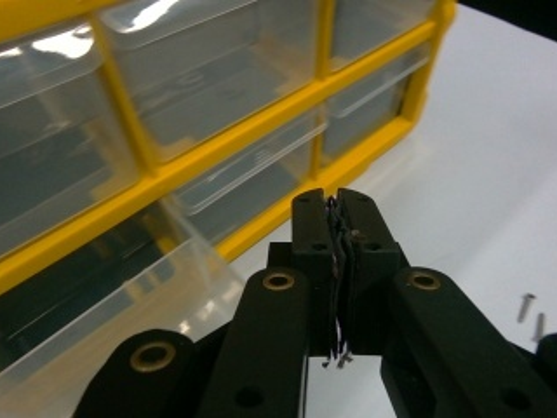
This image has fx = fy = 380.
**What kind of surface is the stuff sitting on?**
A plain white tabletop

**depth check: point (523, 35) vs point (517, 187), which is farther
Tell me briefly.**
I think point (523, 35).

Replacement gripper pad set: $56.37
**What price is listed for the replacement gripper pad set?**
The replacement gripper pad set is listed at $56.37.

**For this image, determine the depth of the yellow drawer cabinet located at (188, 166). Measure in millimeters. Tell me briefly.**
Around 201 millimetres.

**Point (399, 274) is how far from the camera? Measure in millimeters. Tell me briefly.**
77 millimetres or so.

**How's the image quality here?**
Soft and a bit blurry, with some glare

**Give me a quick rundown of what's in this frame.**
A black two-jaw gripper reaches in from the bottom, with its fingertips close together. Behind it is a yellow-framed organizer with clear plastic drawers, and one at the lower left looks pulled out. A couple of small metal screw-like pieces lie on the white surface at the right.

